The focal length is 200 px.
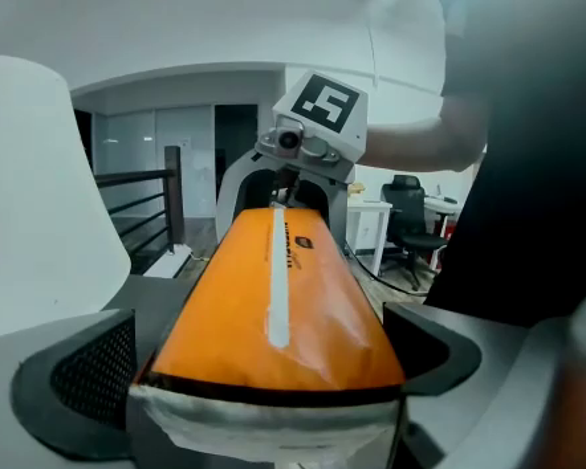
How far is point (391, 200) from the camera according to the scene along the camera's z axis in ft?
6.974

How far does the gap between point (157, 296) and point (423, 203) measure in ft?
8.324

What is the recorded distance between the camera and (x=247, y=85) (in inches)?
121.41

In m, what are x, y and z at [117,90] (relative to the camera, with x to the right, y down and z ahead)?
(-3.346, -2.766, 2.373)

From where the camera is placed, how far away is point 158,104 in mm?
2866

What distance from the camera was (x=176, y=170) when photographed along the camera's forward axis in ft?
6.183

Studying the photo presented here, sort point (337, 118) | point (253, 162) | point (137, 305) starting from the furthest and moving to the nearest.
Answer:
point (137, 305), point (253, 162), point (337, 118)

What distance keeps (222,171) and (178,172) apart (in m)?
1.997

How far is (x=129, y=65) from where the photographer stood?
126.4 cm

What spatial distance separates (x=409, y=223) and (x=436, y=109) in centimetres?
166.8

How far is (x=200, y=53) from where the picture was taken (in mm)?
1426

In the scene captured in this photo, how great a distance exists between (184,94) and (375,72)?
10.899 feet

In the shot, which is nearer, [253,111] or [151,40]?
[151,40]

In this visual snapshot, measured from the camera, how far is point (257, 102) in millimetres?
3315

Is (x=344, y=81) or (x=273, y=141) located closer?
(x=273, y=141)

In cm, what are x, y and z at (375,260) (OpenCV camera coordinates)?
(90.5, 28.9, 215.4)

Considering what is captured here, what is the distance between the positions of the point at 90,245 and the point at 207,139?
4.184 meters

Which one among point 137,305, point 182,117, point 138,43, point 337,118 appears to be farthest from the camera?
point 182,117

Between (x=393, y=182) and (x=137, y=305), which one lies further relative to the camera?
(x=393, y=182)

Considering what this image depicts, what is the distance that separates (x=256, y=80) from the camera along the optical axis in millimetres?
3065

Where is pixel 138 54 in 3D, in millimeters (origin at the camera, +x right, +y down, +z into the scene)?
(-1610, -1929, 1246)

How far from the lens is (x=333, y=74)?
1.828 m

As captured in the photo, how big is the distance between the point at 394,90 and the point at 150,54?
2.847 metres
